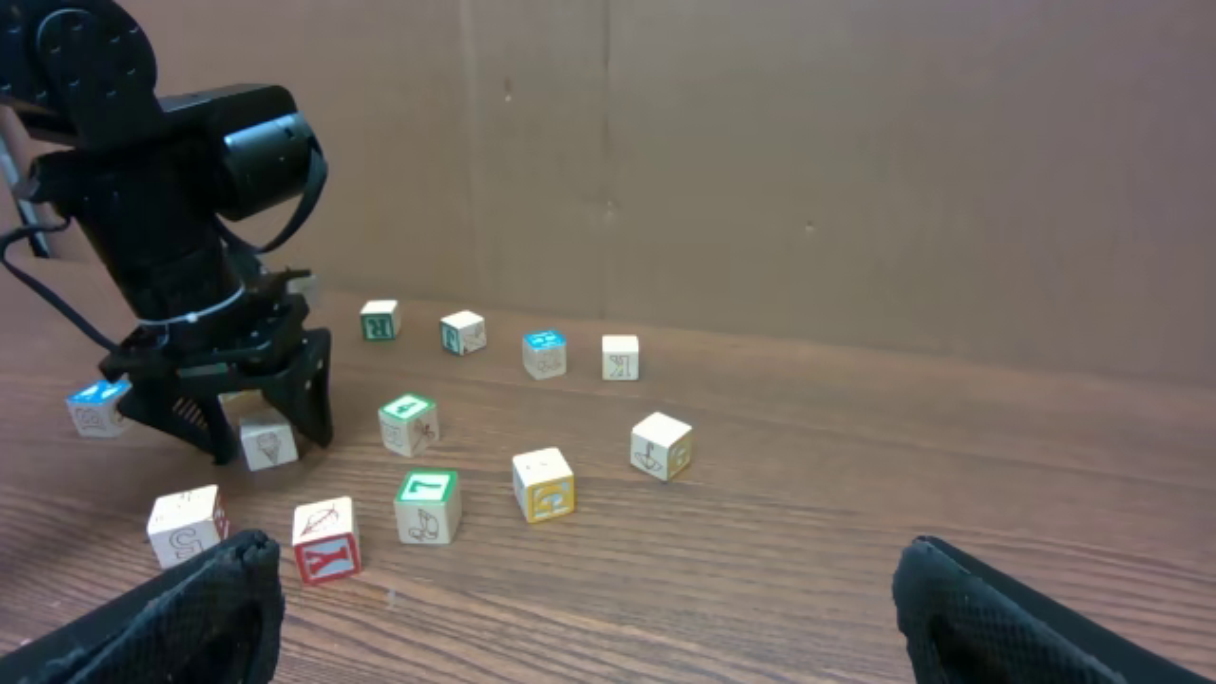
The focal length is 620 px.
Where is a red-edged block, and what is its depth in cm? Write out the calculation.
Location: (327, 559)
Opposite edges: (318, 502), (333, 578)
Apparent span = √((333 - 318)² + (578 - 502)²) = 77 px
Real span ≈ 4.1 cm
Depth = focal length · real span / apparent span = 620 · 4.1 / 77 = 33.0 cm
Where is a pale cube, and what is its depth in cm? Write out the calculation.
Location: (428, 496)
Opposite edges: (427, 470), (427, 542)
Apparent span = 542 - 470 = 72 px
Real span ≈ 4.1 cm
Depth = focal length · real span / apparent span = 620 · 4.1 / 72 = 35.3 cm
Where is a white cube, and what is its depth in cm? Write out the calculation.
Location: (660, 445)
Opposite edges: (633, 434), (690, 458)
Apparent span = √((690 - 633)² + (458 - 434)²) = 62 px
Real span ≈ 4.2 cm
Depth = focal length · real span / apparent span = 620 · 4.2 / 62 = 42.0 cm
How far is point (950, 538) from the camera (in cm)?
35.5
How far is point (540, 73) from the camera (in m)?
0.567
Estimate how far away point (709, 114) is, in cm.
54.2
